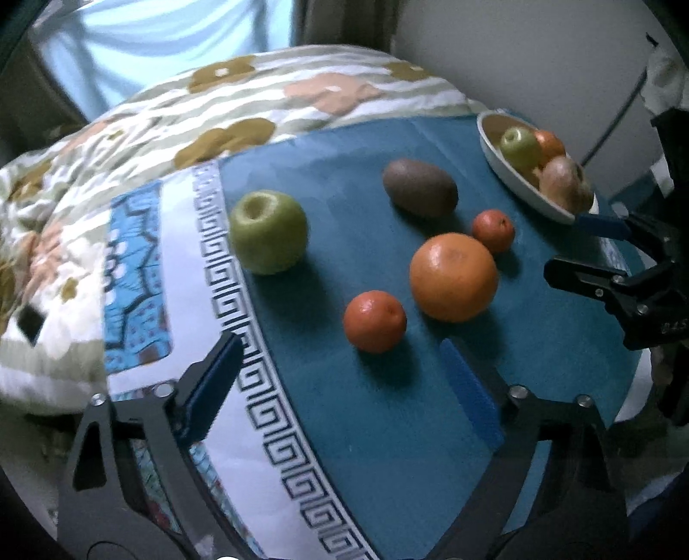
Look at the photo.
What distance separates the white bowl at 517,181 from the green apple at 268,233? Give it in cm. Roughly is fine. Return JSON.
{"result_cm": 23}

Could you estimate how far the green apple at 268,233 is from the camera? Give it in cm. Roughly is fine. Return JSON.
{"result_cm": 14}

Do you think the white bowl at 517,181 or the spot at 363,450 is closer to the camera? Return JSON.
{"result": "spot at 363,450"}

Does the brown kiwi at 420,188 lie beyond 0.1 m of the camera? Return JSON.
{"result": true}

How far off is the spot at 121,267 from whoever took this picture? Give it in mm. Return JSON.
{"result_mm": 163}

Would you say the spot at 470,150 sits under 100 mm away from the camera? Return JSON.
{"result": false}

